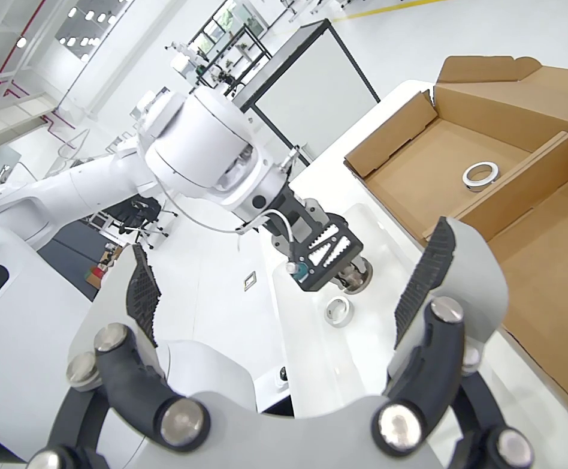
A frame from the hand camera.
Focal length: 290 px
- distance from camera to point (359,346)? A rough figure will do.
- 41 cm
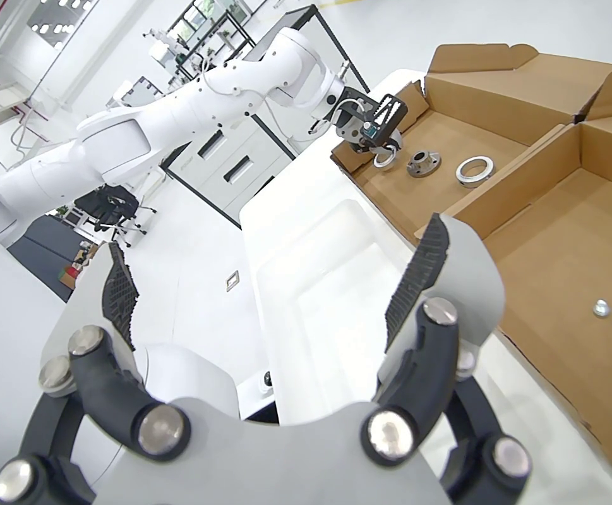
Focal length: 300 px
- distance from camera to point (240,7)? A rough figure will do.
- 463 cm
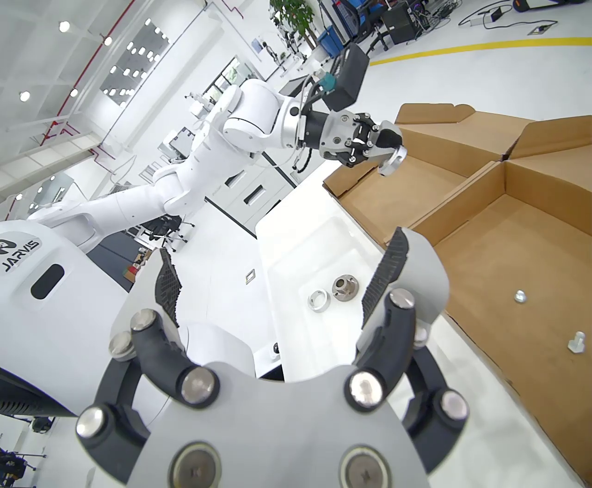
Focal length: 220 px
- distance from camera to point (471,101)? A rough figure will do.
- 141 cm
